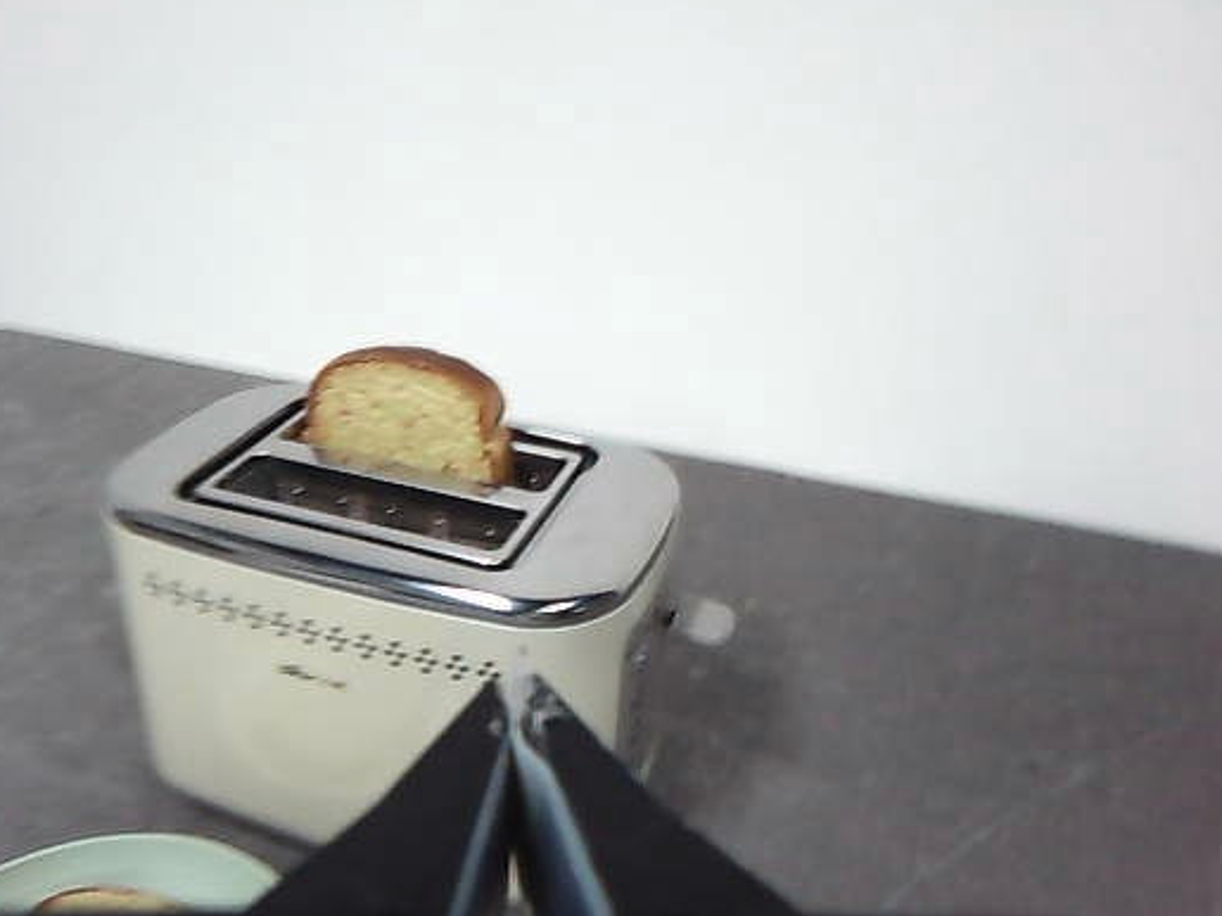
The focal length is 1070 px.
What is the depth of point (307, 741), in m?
0.468
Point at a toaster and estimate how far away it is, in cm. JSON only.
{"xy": [383, 649], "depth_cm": 42.4}
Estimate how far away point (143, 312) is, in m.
1.008
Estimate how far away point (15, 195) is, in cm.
99.1
